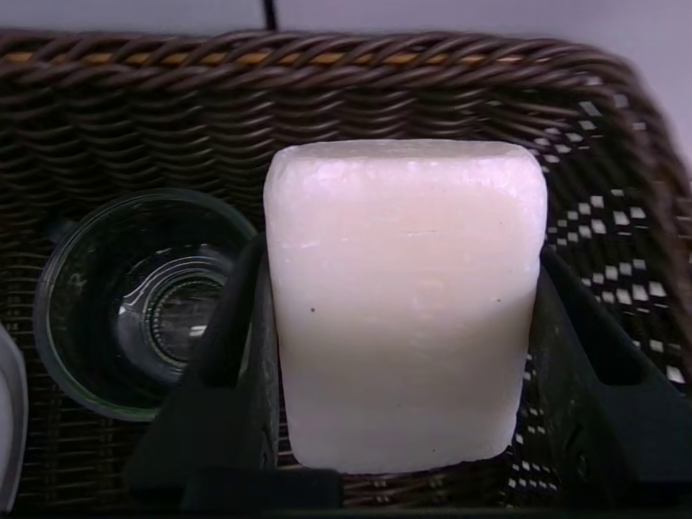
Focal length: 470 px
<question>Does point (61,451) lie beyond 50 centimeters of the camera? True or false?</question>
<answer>false</answer>
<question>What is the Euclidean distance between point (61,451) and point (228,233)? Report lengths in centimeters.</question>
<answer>about 11.8 centimeters</answer>
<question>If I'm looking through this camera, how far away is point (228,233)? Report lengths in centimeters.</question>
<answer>about 19.0 centimeters</answer>
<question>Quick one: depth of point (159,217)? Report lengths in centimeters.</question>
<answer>about 18.5 centimeters</answer>
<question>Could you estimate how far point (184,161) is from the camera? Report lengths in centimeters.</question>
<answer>about 17.9 centimeters</answer>
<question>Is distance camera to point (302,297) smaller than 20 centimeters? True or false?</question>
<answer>true</answer>
